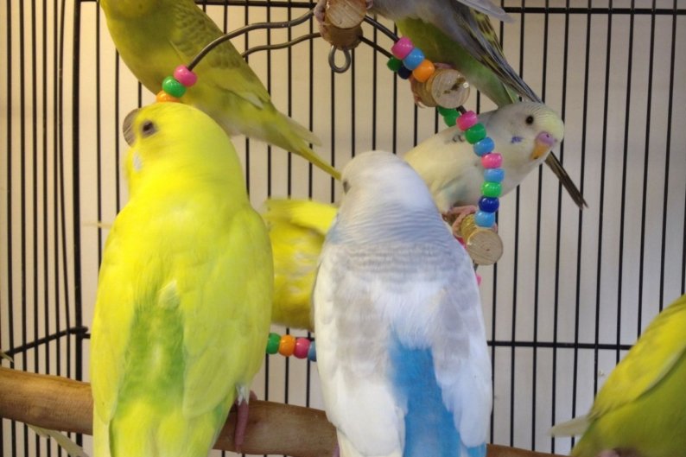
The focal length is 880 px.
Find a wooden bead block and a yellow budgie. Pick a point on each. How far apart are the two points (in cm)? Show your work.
Wooden bead block: at (442, 88), depth ~ 45.2 cm
Yellow budgie: at (295, 256), depth ~ 49.9 cm
Difference in the image plane ~ 12.0 cm
Depth difference = 49.9 - 45.2 = 4.7 cm
Total distance = sqrt(difference in the image plane**2 + depth difference**2) = sqrt(12.0**2 + 4.7**2) = 12.9 cm
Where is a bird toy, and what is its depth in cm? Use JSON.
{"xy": [464, 121], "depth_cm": 45.5}
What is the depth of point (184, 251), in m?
0.38
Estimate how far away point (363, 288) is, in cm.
36.2
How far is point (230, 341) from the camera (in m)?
0.38
